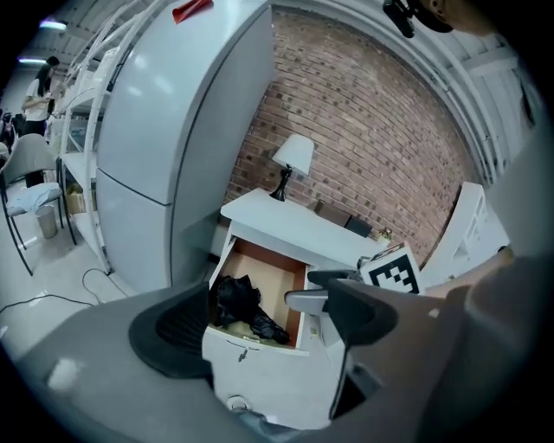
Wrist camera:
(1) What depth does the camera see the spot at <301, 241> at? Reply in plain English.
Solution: It's about 35.8 centimetres away.
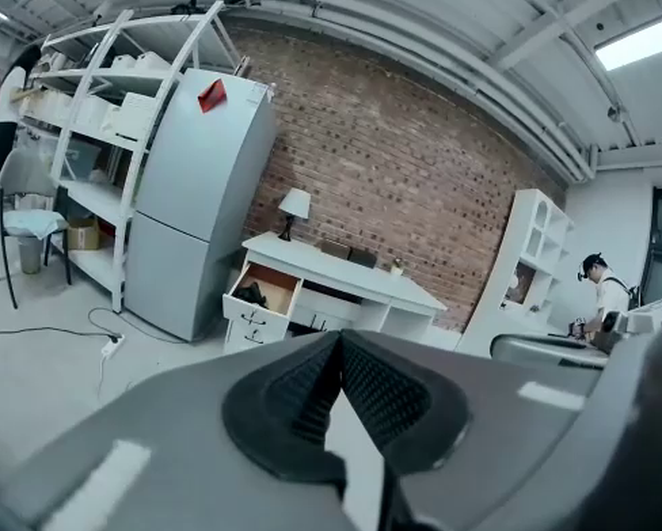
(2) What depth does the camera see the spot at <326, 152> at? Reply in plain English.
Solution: It's about 143.7 centimetres away.
